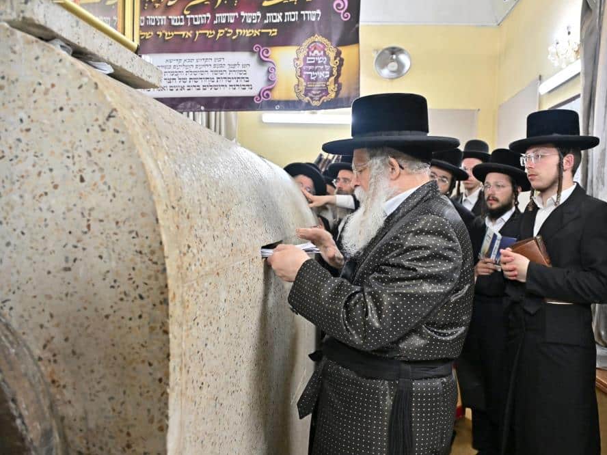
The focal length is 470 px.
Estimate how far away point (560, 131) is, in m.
1.88
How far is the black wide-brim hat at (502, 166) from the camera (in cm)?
255.0
